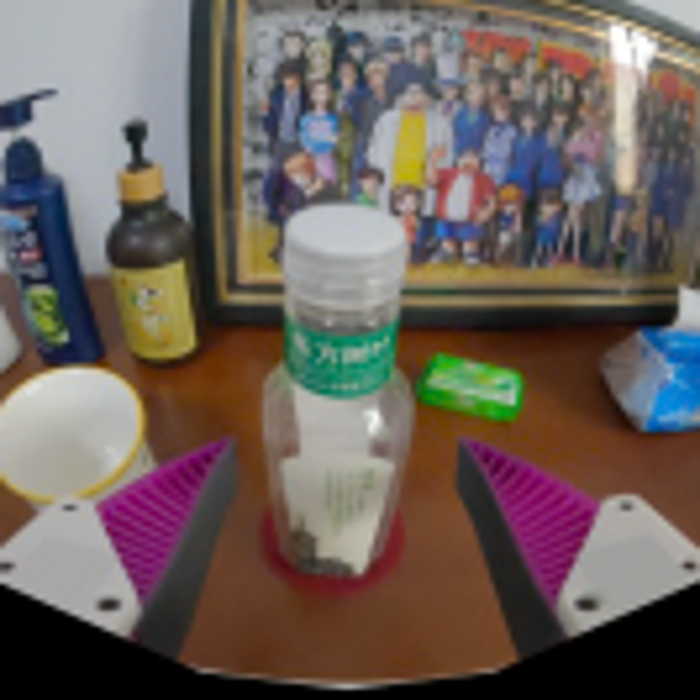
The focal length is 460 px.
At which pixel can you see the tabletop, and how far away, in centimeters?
x=565, y=450, 33.0 cm
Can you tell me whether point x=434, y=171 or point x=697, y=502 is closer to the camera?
point x=697, y=502
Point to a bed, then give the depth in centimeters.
not in frame
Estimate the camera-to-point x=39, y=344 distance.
approximately 34.4 cm
